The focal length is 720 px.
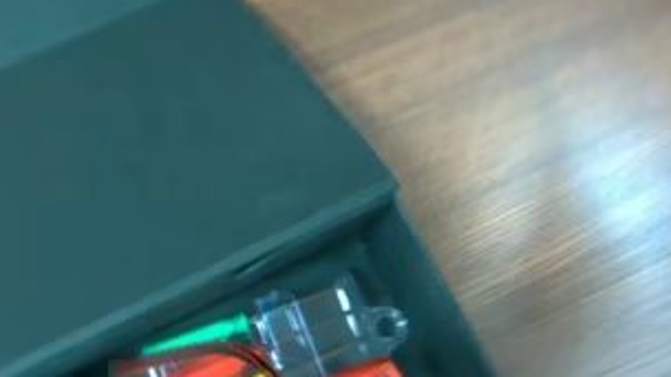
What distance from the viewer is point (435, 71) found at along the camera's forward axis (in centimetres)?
41.8

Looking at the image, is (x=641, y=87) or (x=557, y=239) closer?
(x=557, y=239)

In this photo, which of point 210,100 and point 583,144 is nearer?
point 210,100

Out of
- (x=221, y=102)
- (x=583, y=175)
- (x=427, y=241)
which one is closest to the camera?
(x=221, y=102)

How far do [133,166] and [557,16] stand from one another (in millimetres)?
270

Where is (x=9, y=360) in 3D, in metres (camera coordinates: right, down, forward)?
(-0.124, 0.066, 0.261)

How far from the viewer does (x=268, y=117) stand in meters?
0.330

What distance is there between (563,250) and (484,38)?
0.129m

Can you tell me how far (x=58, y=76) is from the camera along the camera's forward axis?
36.5 centimetres

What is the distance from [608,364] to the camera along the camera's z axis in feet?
1.283

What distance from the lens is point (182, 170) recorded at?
0.315 metres

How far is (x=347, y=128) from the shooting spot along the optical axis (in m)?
0.323

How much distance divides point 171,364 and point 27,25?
0.205 metres

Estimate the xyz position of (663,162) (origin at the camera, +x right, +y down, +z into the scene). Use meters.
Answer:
(0.183, -0.015, 0.428)

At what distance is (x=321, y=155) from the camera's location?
315 millimetres

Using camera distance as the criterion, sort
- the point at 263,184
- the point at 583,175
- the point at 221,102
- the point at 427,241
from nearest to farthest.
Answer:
1. the point at 263,184
2. the point at 221,102
3. the point at 427,241
4. the point at 583,175

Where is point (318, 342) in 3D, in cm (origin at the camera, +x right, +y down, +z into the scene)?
(-0.9, 7.4, 34.7)

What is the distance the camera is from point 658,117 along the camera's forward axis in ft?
1.427

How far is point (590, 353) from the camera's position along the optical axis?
0.391m

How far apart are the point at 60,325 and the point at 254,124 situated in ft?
0.405

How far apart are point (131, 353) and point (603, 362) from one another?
24.2cm

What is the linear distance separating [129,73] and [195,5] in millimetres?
61

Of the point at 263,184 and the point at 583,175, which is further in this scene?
the point at 583,175
